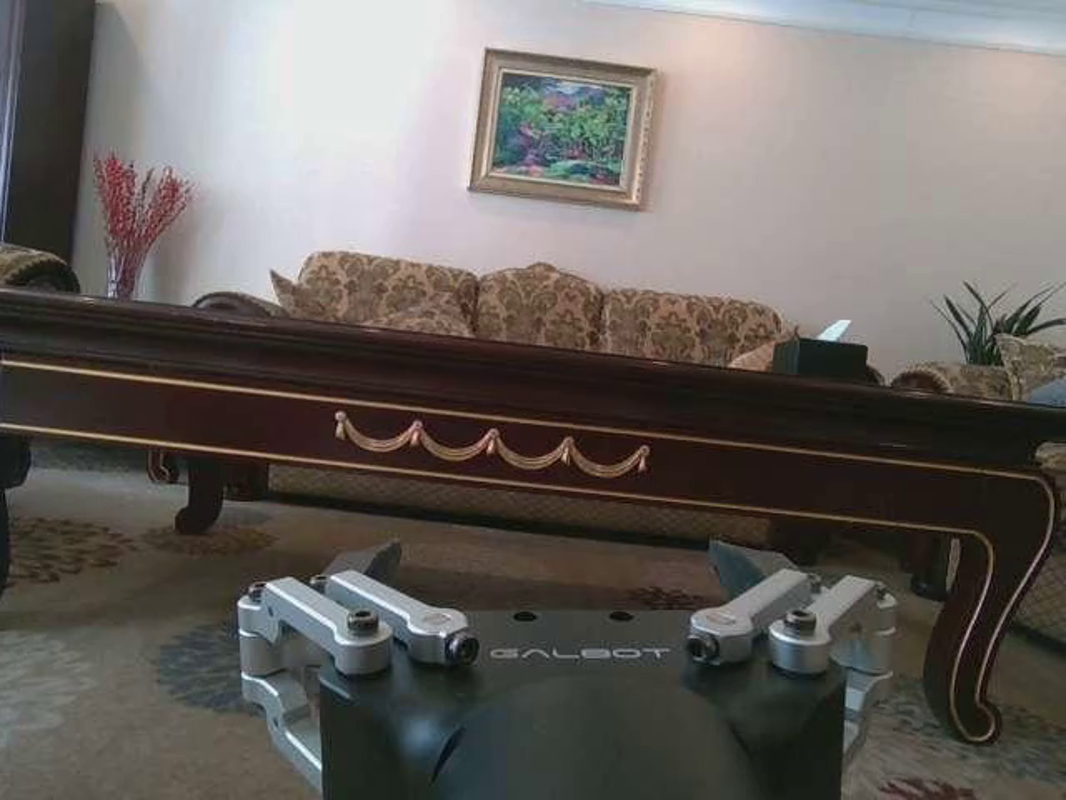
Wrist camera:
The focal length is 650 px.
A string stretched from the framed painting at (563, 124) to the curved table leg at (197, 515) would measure 2.33 metres.
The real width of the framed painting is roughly 0.80 metres.
